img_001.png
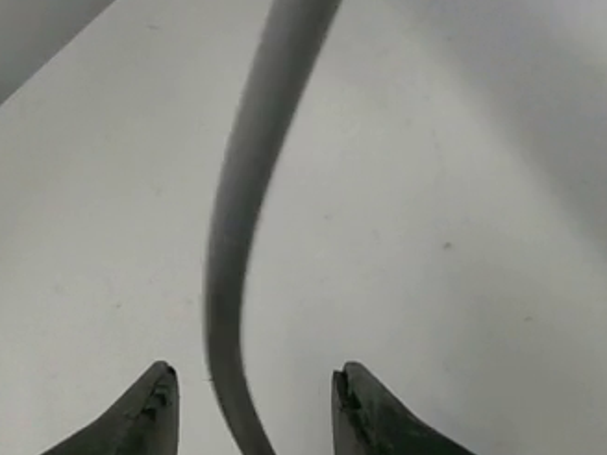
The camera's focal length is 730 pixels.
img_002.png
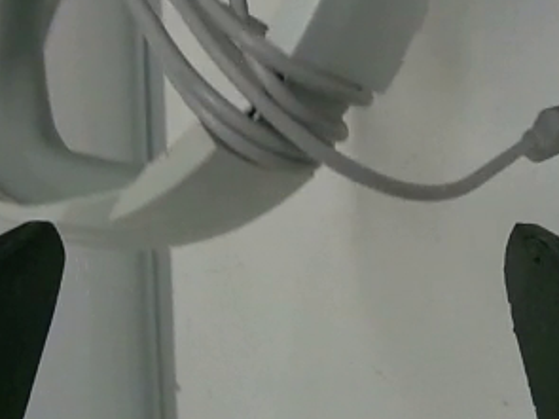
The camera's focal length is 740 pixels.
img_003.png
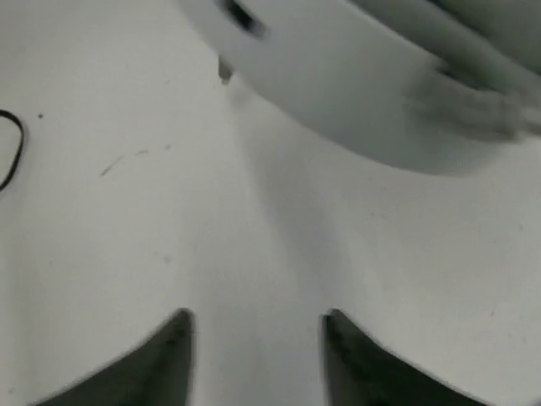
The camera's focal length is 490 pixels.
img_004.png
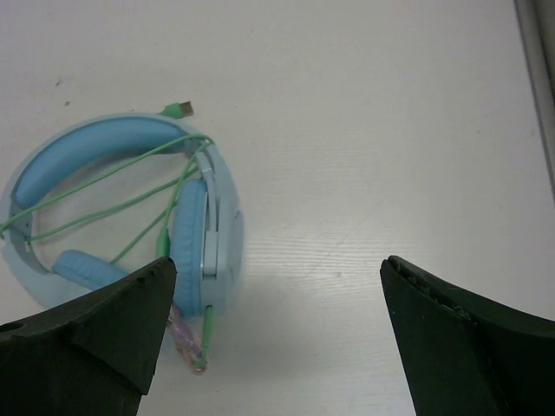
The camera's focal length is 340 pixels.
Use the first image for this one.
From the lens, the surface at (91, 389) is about 0.32 meters away.
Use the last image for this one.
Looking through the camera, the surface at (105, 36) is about 0.38 meters away.
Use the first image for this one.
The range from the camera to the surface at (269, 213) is 0.32 meters.
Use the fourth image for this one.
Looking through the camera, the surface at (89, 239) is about 0.33 meters away.
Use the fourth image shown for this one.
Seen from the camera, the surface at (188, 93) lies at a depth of 0.37 meters.
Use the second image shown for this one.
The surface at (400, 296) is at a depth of 0.49 meters.
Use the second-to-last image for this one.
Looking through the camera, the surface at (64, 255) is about 0.36 meters away.
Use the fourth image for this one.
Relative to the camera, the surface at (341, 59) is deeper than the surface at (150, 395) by 0.08 meters.
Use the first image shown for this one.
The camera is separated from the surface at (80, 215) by 0.38 meters.
